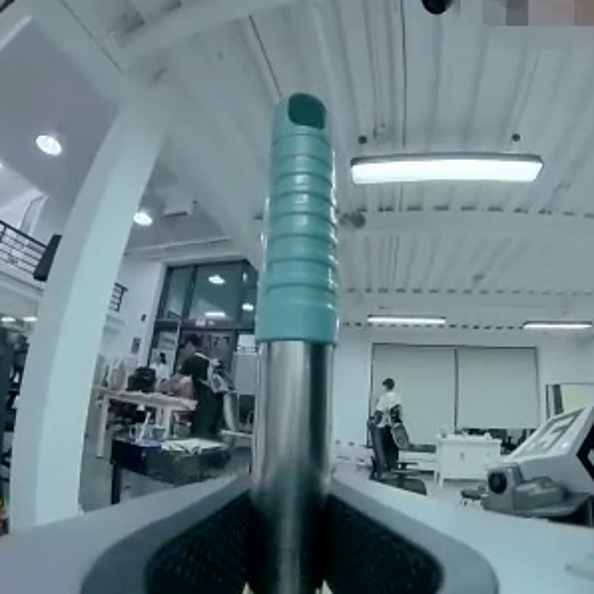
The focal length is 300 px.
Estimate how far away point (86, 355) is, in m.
1.133
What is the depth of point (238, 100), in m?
1.550
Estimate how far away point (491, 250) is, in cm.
271.0
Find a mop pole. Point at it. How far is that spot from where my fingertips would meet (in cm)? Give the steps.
Where the fingertips would meet: pixel (300, 471), depth ≈ 11.0 cm
Mop pole: pixel (297, 272), depth ≈ 8.4 cm
Ahead = object depth − fingertip depth = 8.4 − 11.0 = -2.6 cm
Right of the fingertips ≈ -0.3 cm
Down from the fingertips ≈ -7.1 cm
Straight-line distance = √(ahead² + right² + down²) = √((-2.6)² + (-0.3)² + (-7.1)²) = 7.6 cm
